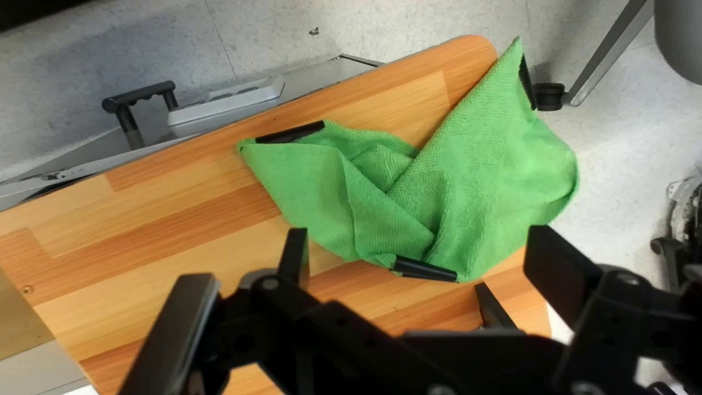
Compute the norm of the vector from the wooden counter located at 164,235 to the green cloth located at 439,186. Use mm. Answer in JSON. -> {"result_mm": 221}
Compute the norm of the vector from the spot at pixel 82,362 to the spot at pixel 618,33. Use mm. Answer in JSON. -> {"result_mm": 1007}
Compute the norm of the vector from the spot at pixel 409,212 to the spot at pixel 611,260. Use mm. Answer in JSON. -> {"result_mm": 1047}
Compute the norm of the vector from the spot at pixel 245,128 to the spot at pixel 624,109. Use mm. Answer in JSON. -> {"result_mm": 984}
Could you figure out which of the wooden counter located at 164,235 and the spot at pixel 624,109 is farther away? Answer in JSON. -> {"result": "spot at pixel 624,109"}
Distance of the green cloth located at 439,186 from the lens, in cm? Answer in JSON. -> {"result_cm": 31.9}
